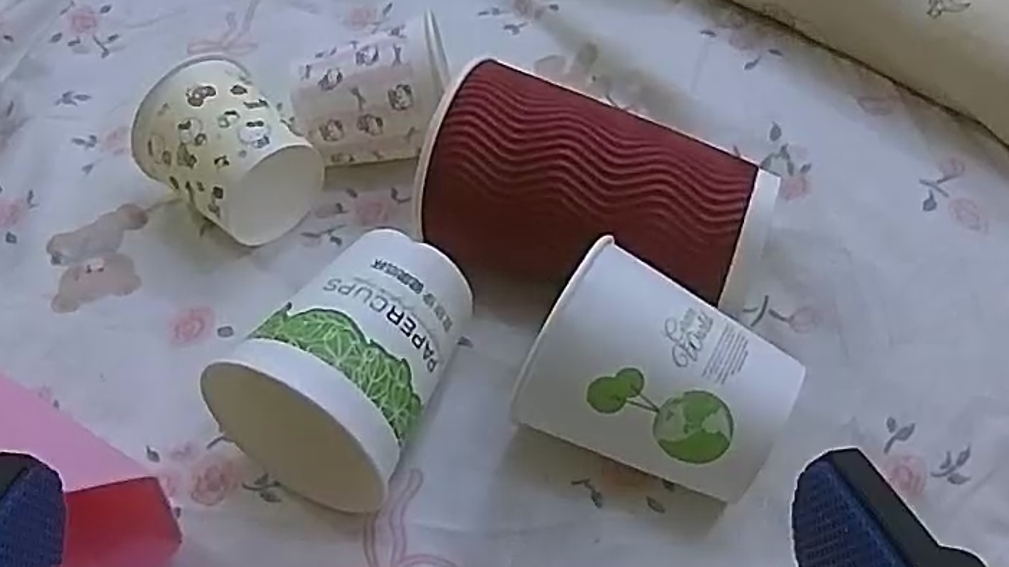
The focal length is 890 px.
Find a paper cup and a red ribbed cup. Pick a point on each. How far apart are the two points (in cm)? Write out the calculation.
Paper cup: at (636, 370), depth: about 26.1 cm
Red ribbed cup: at (533, 169), depth: about 32.4 cm
Difference in the image plane: about 6.8 cm
Depth difference = 32.4 - 26.1 = 6.3 cm
Total distance = sqrt(difference in the image plane^2 + depth difference^2) = sqrt(6.8^2 + 6.3^2) = 9.3 cm
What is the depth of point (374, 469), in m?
0.26
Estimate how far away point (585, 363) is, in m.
0.26
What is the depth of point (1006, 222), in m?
0.33
